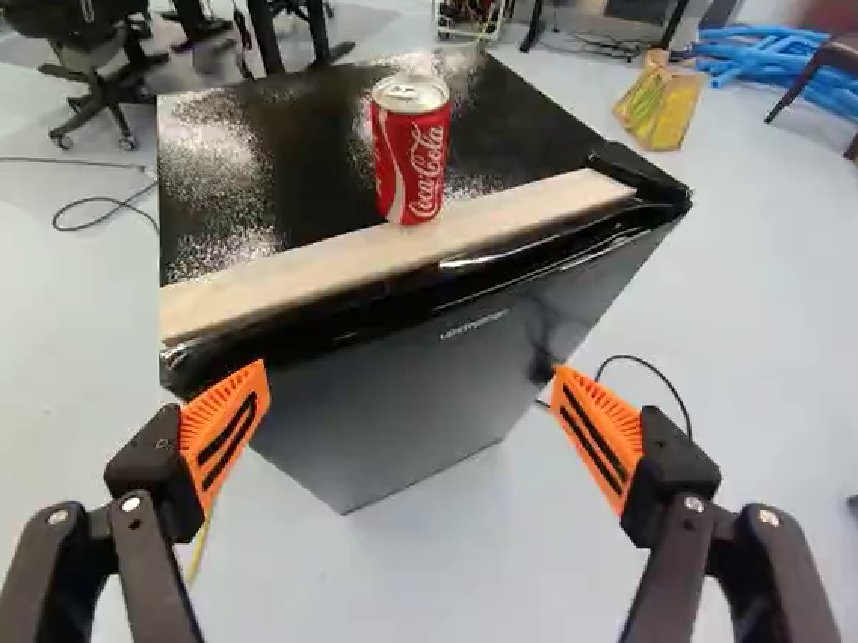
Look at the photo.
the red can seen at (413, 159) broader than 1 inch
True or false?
true
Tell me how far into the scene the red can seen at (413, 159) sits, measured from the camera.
approximately 10.3 inches
